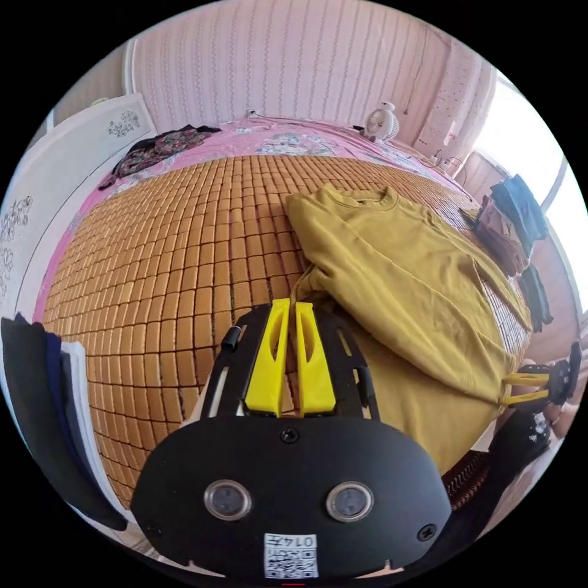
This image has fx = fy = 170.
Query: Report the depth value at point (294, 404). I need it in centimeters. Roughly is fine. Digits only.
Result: 15
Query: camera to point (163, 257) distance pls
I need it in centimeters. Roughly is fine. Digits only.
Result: 21
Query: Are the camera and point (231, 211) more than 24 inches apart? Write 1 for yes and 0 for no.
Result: 0
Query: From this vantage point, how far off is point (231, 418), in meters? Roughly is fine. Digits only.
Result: 0.05
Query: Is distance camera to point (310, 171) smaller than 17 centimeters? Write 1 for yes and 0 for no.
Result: 0
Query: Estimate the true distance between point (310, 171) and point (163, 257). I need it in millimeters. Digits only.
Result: 397
